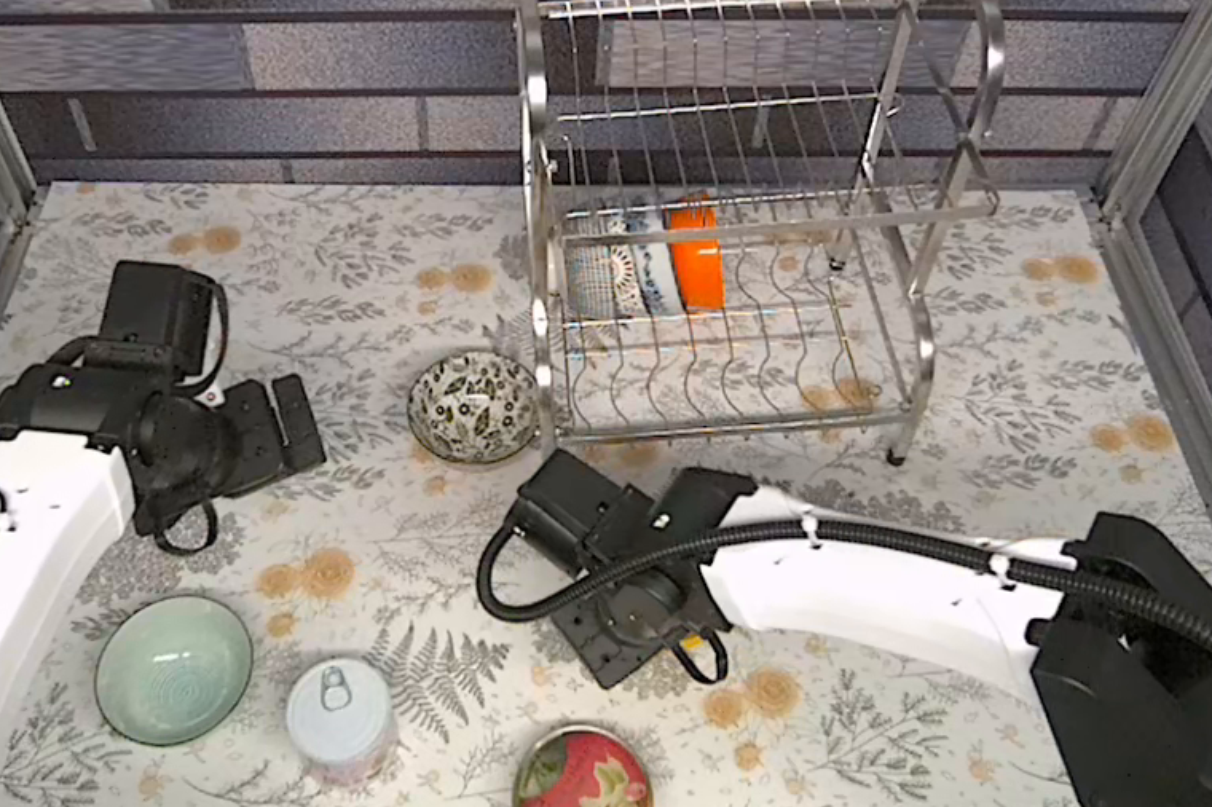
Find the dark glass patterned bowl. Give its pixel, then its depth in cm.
(594, 267), 100.6 cm
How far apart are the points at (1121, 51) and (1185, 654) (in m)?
0.81
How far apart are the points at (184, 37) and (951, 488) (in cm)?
82.7
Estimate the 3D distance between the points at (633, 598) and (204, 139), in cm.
77.7
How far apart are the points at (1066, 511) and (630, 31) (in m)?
0.59
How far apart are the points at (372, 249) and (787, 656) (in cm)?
56.5
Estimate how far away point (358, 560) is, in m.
0.97
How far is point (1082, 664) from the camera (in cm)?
46.2
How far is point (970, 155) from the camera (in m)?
0.82
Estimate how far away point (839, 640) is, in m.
0.58
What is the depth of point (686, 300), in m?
1.03
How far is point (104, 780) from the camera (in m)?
0.85
